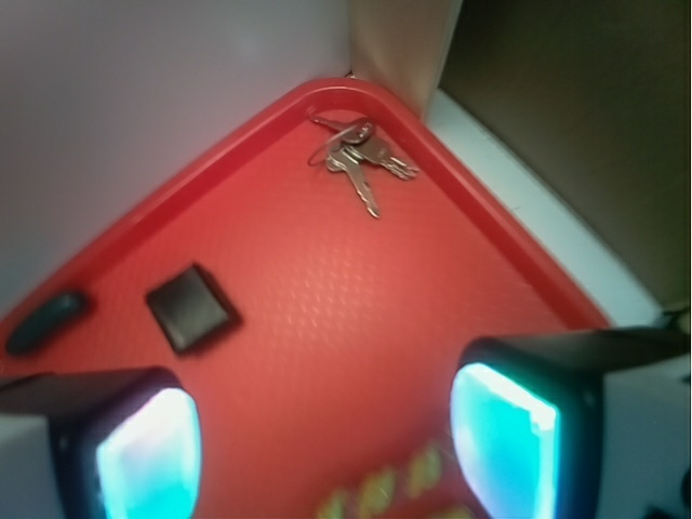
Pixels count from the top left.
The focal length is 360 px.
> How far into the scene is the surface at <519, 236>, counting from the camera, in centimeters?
21.6
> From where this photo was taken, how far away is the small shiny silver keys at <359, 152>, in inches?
9.7
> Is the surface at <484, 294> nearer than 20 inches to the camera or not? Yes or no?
Yes.
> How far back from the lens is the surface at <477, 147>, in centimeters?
25.2
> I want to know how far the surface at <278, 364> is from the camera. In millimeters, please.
226
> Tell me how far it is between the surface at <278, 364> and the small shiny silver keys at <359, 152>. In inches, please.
6.0
